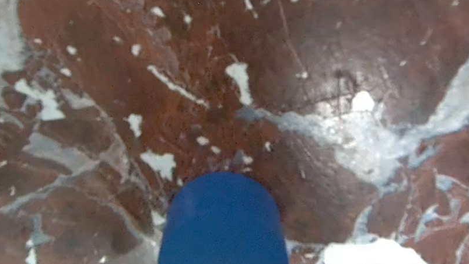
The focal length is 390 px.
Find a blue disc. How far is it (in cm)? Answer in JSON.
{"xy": [221, 257], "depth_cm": 8.8}
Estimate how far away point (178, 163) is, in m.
0.10
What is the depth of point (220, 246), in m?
0.09
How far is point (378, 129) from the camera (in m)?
0.10
